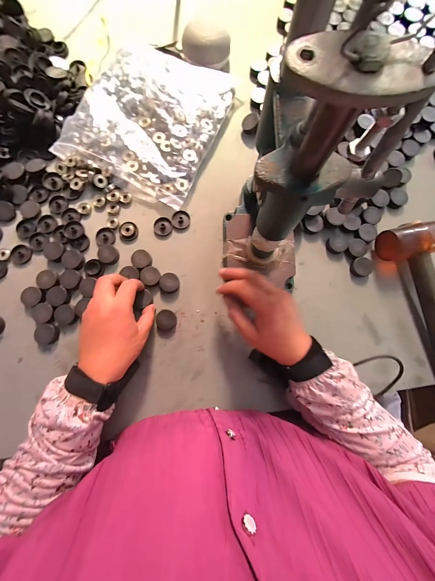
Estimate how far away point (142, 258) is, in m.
0.376
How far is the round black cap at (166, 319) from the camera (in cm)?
36.9
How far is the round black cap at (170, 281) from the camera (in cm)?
37.6
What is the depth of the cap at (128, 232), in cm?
39.0
